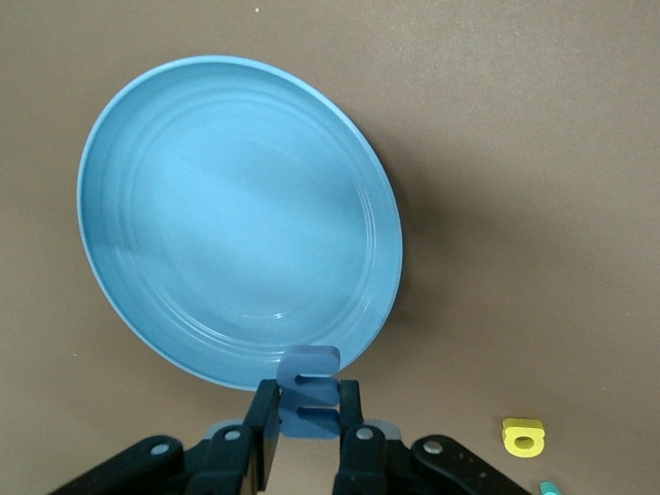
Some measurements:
Q1. What is the range offset of pixel [140, 343] behind pixel [480, 387]?
A1. Approx. 4.8 cm

Q2. What is the range offset of pixel [361, 295] behind pixel [500, 131]?
A2. Approx. 3.6 cm

Q3. What's the distance to pixel [358, 320] from the camera position?
A3. Approx. 23.8 cm

Q4. distance camera the blue plate at [155, 134]
A4. Approx. 23.4 cm

Q5. i need the depth for pixel [334, 318]
A5. Approx. 24.9 cm

